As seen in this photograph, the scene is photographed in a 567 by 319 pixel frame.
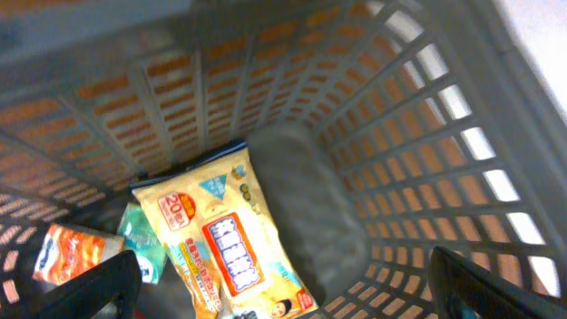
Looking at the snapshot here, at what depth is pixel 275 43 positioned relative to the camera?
7.75 inches

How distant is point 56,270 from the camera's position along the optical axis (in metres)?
0.273

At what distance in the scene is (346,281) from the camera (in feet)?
1.214

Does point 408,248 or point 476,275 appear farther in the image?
point 408,248

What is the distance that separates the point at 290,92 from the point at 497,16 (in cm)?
17.5

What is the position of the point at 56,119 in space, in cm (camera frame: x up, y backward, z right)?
(2.1, -15.6, -12.0)

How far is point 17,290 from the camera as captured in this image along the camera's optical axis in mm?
269

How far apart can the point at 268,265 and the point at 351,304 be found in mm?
103

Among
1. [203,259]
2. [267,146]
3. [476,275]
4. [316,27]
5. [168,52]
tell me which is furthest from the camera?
[267,146]

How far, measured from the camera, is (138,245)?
29.8 centimetres

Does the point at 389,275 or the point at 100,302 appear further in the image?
the point at 389,275

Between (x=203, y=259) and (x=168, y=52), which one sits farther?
(x=203, y=259)

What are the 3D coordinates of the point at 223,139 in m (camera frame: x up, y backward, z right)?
(0.023, -0.333, -0.067)

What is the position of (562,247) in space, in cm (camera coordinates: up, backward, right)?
(-5.9, -19.3, 18.7)

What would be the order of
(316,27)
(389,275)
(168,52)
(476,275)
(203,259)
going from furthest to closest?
1. (389,275)
2. (203,259)
3. (316,27)
4. (168,52)
5. (476,275)

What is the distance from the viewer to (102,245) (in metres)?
0.270

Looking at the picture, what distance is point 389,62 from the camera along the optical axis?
0.812 feet

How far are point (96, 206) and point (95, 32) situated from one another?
0.245 metres

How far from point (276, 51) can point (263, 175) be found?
191 millimetres

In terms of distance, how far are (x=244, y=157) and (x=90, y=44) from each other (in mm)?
226

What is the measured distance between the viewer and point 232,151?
1.143 feet

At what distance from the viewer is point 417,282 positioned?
0.292 meters

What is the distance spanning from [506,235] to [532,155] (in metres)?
0.070
